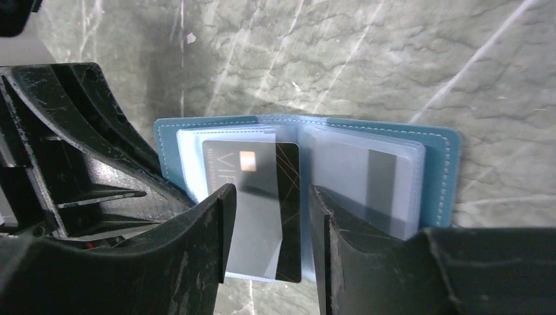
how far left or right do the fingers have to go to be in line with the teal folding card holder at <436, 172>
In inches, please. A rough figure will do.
3 in right.

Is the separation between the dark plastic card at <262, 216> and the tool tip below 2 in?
Yes.

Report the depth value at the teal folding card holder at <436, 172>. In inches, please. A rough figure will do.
5 in.

